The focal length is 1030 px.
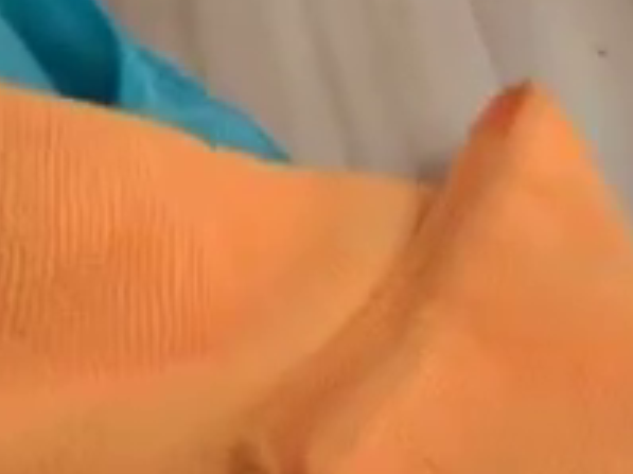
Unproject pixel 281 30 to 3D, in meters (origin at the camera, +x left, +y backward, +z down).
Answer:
(0.009, -0.263, -0.050)

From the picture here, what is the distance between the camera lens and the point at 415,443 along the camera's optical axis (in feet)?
0.543

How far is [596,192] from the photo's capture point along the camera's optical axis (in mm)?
237

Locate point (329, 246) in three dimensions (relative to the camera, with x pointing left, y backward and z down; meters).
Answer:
(-0.002, -0.203, 0.002)

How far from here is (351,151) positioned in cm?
25.4

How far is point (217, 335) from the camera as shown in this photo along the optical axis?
0.177 meters

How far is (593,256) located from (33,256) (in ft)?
0.381

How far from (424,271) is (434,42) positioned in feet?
0.344

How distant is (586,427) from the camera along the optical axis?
0.184 m

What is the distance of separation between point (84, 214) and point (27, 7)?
5.5cm

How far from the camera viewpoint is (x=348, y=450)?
0.154 metres

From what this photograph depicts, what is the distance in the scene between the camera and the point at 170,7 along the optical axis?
0.814 ft

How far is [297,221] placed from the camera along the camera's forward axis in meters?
0.204

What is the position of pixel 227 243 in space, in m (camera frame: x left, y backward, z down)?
(0.016, -0.185, 0.001)

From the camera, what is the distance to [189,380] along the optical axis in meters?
0.171
